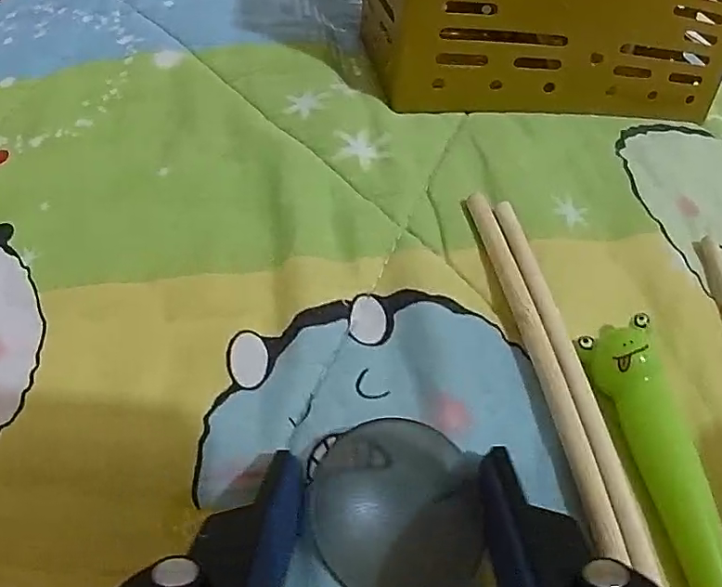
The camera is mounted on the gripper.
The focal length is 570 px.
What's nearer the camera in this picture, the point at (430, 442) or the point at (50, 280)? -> The point at (430, 442) is nearer the lens.
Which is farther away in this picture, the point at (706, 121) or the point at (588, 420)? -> The point at (706, 121).
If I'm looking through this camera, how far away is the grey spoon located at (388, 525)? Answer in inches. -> I'd say 4.3 inches.
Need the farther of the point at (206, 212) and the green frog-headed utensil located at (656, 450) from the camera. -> The point at (206, 212).
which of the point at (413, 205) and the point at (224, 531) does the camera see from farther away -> The point at (413, 205) lies farther out.
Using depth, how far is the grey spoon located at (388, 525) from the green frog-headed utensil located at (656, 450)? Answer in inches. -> 2.6 inches or so.
